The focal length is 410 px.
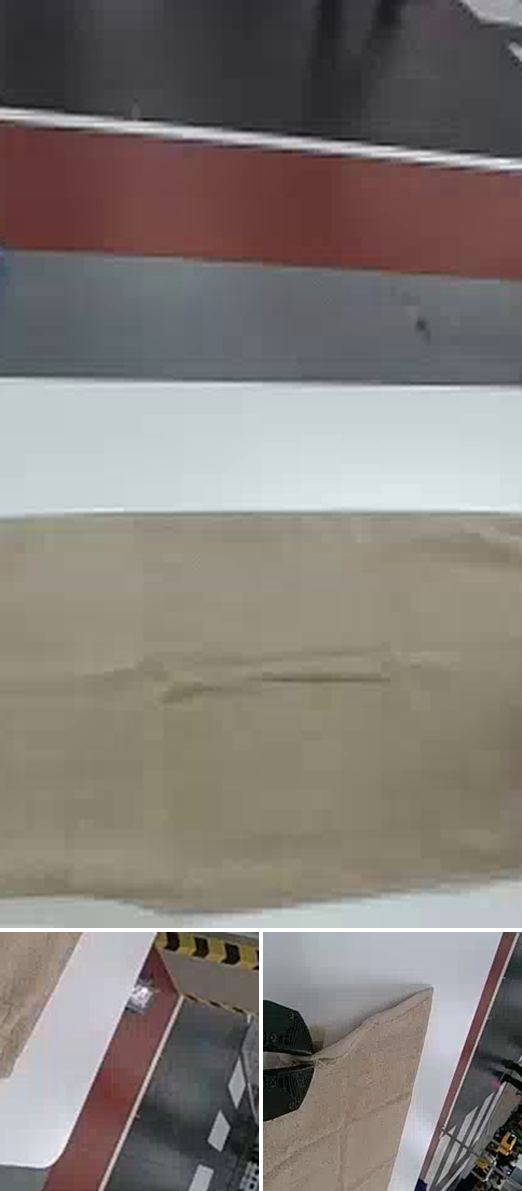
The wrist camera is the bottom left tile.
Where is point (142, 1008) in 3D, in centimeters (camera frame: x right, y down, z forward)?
(7.8, -30.9, 238.6)

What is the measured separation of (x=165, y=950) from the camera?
2585mm

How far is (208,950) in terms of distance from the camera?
2.424 meters

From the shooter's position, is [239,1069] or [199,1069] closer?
[199,1069]

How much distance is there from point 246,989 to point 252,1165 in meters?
12.271

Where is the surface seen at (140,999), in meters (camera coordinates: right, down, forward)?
(0.065, -0.355, 2.328)

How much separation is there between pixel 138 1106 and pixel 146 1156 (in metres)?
0.784

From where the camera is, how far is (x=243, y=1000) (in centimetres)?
285.0

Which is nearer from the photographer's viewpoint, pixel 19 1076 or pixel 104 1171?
pixel 19 1076

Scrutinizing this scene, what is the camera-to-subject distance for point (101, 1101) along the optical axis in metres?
2.637

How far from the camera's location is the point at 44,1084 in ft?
1.711

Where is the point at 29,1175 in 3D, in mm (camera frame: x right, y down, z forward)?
(-511, 579, 2113)

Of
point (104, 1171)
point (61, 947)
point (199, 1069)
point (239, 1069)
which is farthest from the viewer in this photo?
point (239, 1069)

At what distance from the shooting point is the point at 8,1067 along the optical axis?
0.431m

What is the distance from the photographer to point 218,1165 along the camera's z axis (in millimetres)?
8296

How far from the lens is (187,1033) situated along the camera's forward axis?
3.825 m

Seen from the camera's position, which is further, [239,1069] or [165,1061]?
[239,1069]

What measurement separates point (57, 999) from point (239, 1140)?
976.6cm

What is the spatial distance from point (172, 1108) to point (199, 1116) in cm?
131.7

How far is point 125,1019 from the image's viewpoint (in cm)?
258.9

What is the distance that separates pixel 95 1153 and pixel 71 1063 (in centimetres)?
233.5

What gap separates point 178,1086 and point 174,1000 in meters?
1.122

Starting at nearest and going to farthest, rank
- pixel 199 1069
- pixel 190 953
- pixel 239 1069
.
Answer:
pixel 190 953 < pixel 199 1069 < pixel 239 1069
